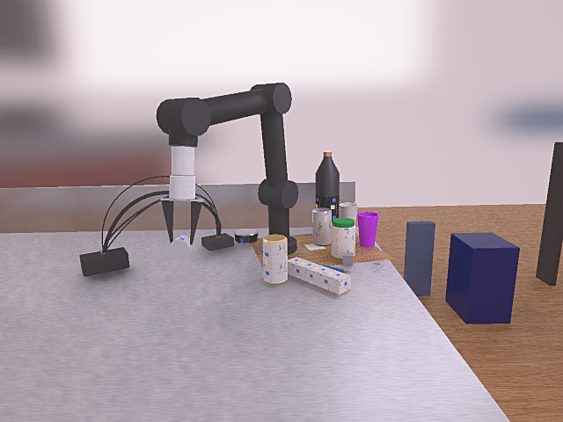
Using depth, how far is the spot at pixel (18, 203) from the bottle at pixel (327, 185)? Roughly is fine. Tell me briefly. Estimated: 5 ft.
Is the can at pixel (246, 236) at a shallower depth than the box at pixel (318, 275)? No
Tell me the distance from the viewpoint to the spot at pixel (278, 247). Roughly is fine. Tell me briefly. The depth is 3 ft.
At what distance from the camera does the bottle at pixel (327, 185) appear? Roughly is fine. Tell me briefly. 5 ft.
I want to know how far the spot at pixel (295, 188) is from the camera. Roughly is fine. Tell me briefly. Close to 4 ft.
I want to know how far the spot at pixel (269, 245) is from the camera. Roughly is fine. Tell me briefly. Approximately 3 ft.
From where the camera is, is the spot at pixel (309, 201) the more distant one compared to the spot at pixel (221, 282)? Yes
The spot at pixel (18, 203) is less than 12 ft from camera, true? Yes
